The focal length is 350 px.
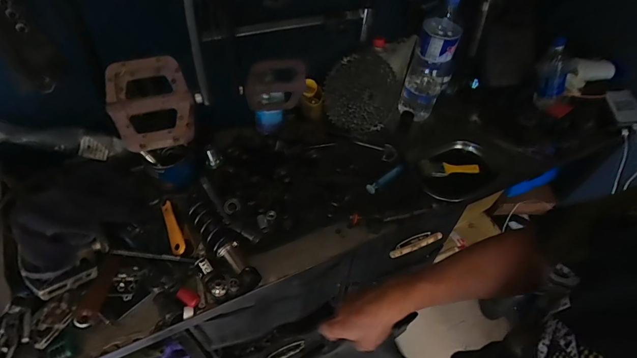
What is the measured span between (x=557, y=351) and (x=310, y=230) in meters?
0.493

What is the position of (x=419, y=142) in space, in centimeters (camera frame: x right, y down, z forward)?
(25.8, -9.4, 89.0)

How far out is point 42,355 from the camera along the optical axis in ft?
1.712

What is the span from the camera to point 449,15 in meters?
0.806

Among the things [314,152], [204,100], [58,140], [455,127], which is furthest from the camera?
[455,127]

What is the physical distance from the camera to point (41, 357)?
0.521 meters

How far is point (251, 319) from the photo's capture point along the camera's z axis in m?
0.736

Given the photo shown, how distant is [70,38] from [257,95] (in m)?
0.331

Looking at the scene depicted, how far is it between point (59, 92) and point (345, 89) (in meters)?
0.577

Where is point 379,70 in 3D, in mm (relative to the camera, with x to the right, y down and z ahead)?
(153, -270, 870)

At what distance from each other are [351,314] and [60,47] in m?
0.645

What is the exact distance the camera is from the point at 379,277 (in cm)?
89.9

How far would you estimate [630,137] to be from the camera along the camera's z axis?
882 millimetres

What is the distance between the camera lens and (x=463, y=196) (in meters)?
0.745

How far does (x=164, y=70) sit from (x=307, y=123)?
17.72 inches

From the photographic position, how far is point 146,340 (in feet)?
1.795

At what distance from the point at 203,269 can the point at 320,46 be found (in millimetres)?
550

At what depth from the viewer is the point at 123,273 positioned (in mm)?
601

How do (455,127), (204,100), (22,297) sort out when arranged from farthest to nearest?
1. (455,127)
2. (22,297)
3. (204,100)

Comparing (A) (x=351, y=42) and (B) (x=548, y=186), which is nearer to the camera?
(A) (x=351, y=42)

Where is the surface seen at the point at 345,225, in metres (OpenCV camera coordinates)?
(0.055, 0.094, 0.706)

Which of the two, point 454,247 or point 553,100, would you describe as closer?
point 553,100

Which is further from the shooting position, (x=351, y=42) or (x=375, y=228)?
(x=351, y=42)
